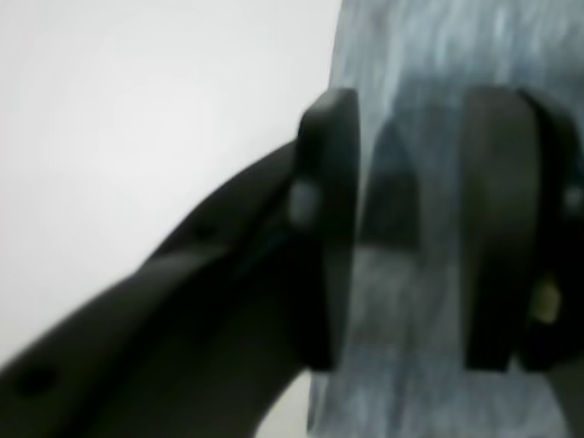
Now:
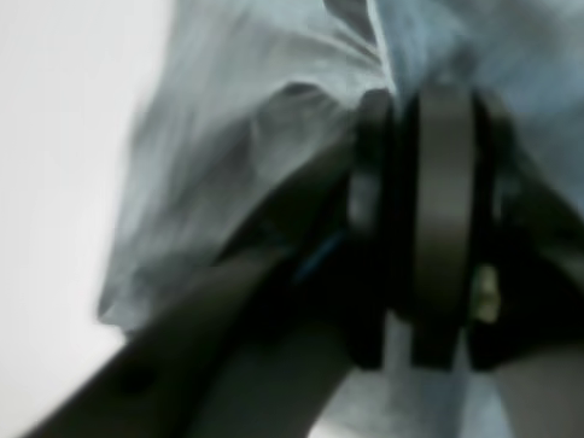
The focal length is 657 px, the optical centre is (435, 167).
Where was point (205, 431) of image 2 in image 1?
on the gripper
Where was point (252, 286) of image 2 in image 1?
on the gripper
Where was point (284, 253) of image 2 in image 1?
on the gripper
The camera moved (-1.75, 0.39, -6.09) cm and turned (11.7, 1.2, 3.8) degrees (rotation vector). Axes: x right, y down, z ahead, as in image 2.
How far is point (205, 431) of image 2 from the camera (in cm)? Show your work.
Same point in image 1: it moves with the camera, so can't triangulate
Estimated depth ≈ 6.0 cm
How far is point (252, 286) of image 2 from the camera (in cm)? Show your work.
Same point in image 1: it moves with the camera, so can't triangulate
Estimated depth ≈ 7.7 cm
